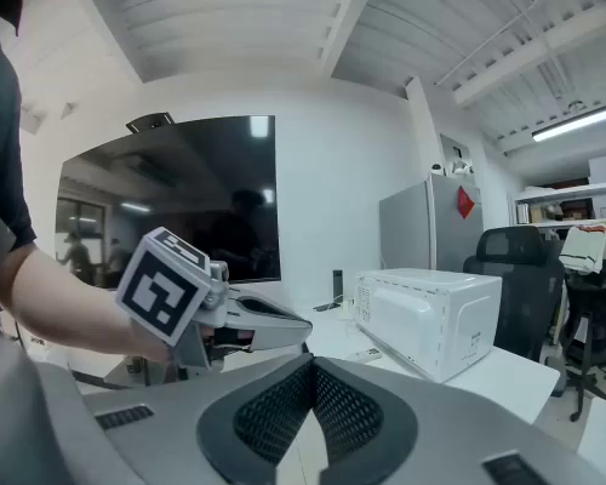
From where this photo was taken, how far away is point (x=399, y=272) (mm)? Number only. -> 631
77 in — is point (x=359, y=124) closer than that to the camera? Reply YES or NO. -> YES
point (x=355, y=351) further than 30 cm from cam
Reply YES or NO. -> YES
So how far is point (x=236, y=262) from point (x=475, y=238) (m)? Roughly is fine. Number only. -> 1.33
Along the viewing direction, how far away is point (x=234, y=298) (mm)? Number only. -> 199
